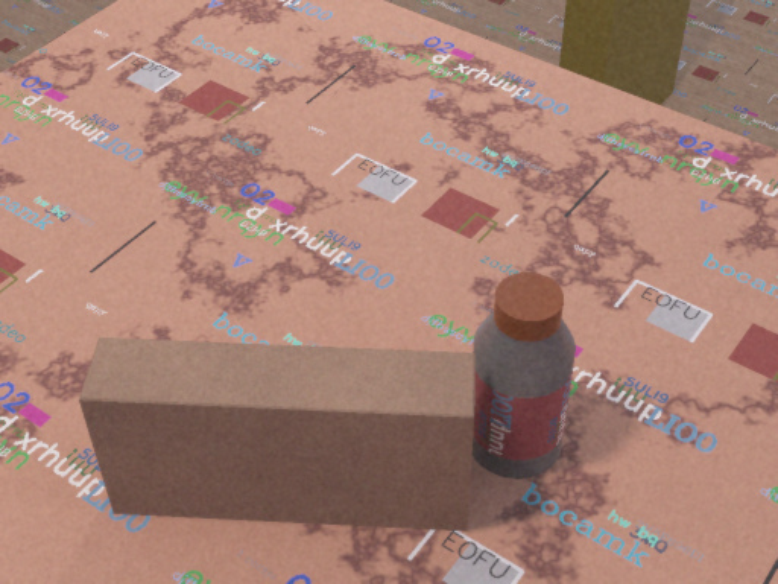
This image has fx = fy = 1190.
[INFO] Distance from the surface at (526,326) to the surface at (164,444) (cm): 16.6 cm
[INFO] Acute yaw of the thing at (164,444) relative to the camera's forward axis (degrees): 86 degrees
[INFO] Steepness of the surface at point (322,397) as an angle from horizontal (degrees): 0 degrees
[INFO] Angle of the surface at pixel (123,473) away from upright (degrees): 0 degrees
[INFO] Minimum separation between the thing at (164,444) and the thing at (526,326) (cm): 0.6 cm
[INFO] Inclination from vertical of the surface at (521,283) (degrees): 90 degrees
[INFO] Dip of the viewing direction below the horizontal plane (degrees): 45 degrees
